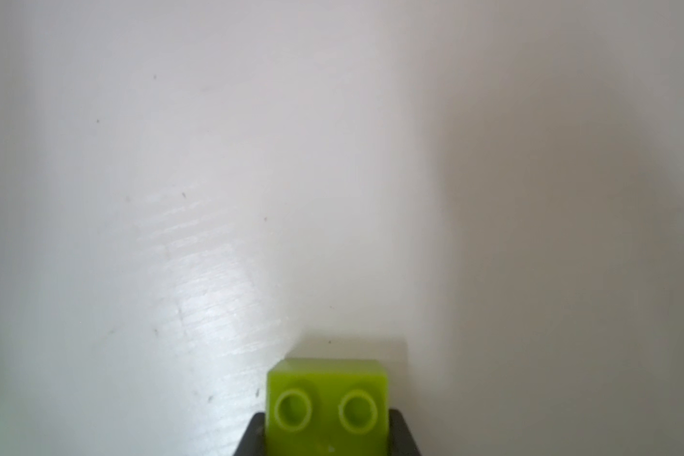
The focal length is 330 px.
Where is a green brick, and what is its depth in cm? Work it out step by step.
Location: (328, 396)
Edges: (265, 434), (387, 439)
Size in the image = sqrt((387 - 265)^2 + (439 - 434)^2) = 122 px
Real size ≈ 3.1 cm
Distance from the camera = focal length * real size / size in the image = 330 * 3.1 / 122 = 8.4 cm
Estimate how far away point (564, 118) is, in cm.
10.5
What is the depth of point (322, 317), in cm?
10.3
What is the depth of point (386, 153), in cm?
10.8
